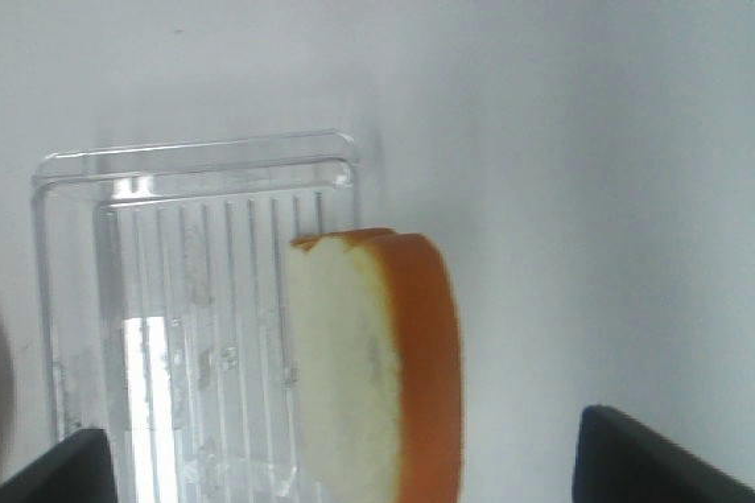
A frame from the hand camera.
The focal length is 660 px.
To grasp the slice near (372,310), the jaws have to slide right.
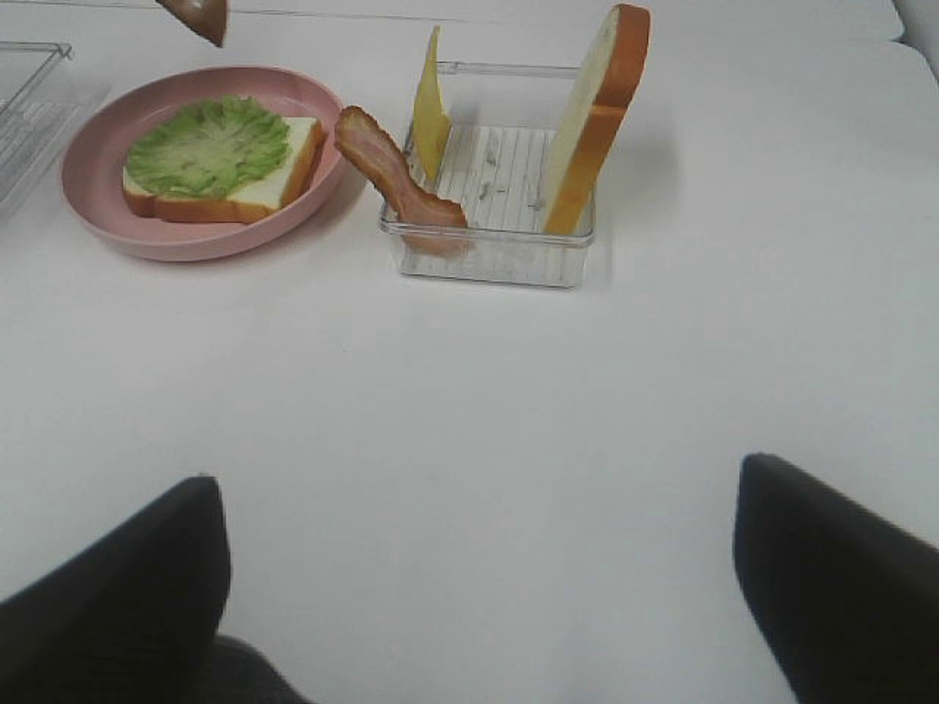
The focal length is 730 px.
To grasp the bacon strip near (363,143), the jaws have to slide left.
